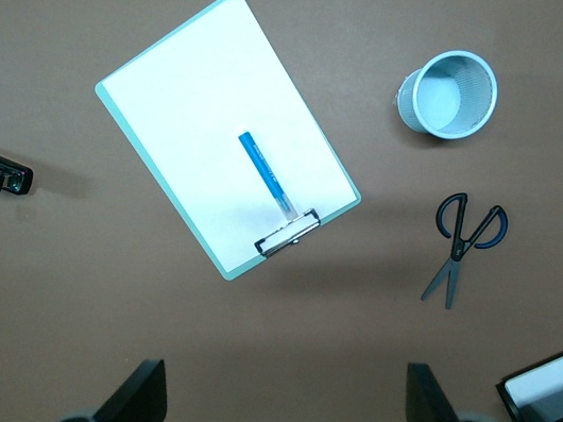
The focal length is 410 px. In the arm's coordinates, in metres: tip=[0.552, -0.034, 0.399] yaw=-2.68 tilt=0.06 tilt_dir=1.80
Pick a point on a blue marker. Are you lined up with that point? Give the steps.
Blue marker: pixel (252, 148)
Going straight down, the gripper lands at: (310, 216)
Offset right in the picture: about -0.074 m
Offset up in the picture: about 0.090 m
Picture right, in the arm's axes = (cos(yaw), sin(yaw)) = (cos(-2.68), sin(-2.68)) = (-0.895, -0.445)
Picture up, in the arm's axes = (-sin(yaw), cos(yaw)) = (0.445, -0.895)
Move = offset right * picture right + offset up * picture up = -0.074 * (-0.895, -0.445) + 0.090 * (0.445, -0.895) = (0.106, -0.048) m
Target = tip + move = (0.552, -0.034) + (0.106, -0.048) = (0.658, -0.082) m
Length of the move = sqrt(0.106^2 + (-0.048)^2) = 0.116 m
Lined up (within 0.02 m)? 0.116 >= 0.02, so no
